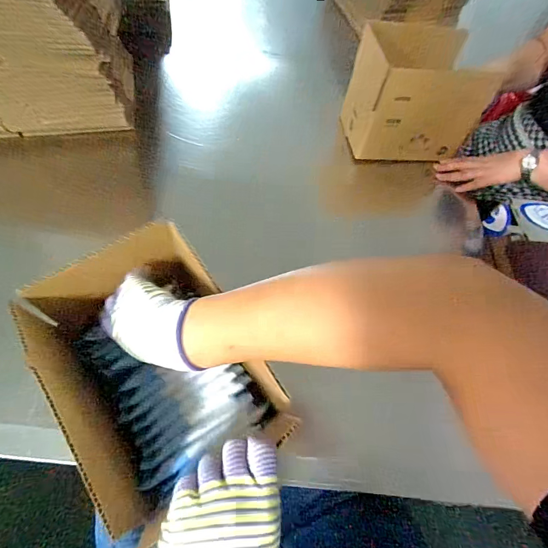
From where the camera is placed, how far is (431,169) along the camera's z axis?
2.639ft

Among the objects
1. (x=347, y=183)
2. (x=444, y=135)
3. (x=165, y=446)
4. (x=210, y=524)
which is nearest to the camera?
(x=210, y=524)

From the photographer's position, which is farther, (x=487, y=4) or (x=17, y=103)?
(x=487, y=4)

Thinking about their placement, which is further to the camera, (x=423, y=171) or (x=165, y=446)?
(x=423, y=171)

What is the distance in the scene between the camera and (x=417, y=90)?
25.47 inches

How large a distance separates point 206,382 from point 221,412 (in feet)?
0.138

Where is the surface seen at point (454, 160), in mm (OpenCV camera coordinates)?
(425, -268, 796)

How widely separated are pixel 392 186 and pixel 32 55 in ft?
2.544

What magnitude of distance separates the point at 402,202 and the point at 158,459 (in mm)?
757

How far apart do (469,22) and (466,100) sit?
2.857 ft

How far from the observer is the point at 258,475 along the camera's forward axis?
23.9 cm

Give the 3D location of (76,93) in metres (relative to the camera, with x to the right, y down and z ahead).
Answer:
(-0.387, -0.353, 0.663)

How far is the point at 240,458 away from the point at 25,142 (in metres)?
0.813

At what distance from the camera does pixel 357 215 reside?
86.3cm

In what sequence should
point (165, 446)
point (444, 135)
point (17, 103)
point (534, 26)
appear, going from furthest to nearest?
point (534, 26) > point (444, 135) > point (17, 103) > point (165, 446)

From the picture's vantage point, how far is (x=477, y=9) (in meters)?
1.229

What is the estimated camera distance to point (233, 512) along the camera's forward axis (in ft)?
0.738

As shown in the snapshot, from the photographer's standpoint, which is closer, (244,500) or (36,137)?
(244,500)

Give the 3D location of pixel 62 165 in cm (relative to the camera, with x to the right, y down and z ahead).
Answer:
(-48.9, -25.2, 78.2)

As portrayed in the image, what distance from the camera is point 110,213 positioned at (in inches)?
34.41

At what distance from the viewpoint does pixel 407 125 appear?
0.718m

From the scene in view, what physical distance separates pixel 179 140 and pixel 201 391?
2.931 ft

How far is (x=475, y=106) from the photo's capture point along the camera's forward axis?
70.1 centimetres
